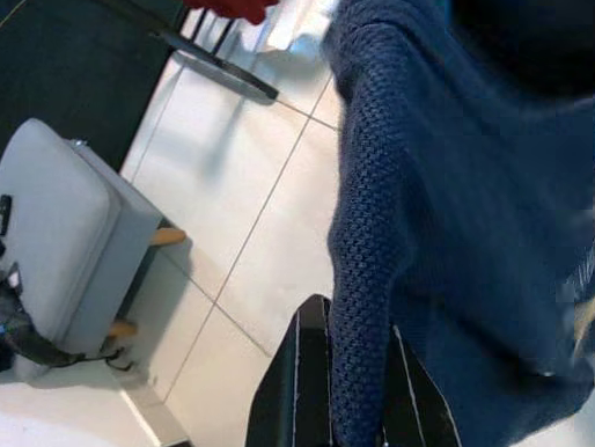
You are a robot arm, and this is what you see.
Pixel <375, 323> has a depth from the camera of 2.8 in.
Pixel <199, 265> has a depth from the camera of 49.0 in.
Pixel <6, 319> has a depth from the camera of 40.4 in.
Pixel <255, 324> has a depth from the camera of 44.1 in.
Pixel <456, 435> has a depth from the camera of 2.6 in.
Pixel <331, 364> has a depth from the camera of 2.9 in.
